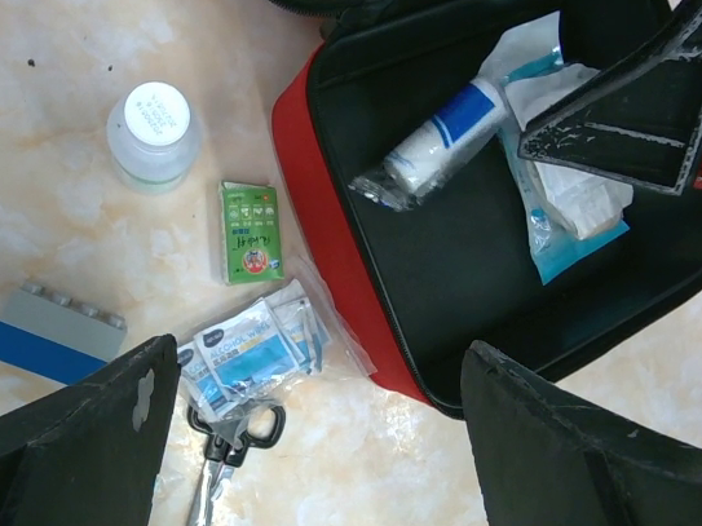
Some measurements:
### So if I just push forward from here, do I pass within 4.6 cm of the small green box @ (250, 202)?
no

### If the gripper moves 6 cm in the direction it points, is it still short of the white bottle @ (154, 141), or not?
yes

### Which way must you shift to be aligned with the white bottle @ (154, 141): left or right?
The lateral correction needed for the white bottle @ (154, 141) is to the left.

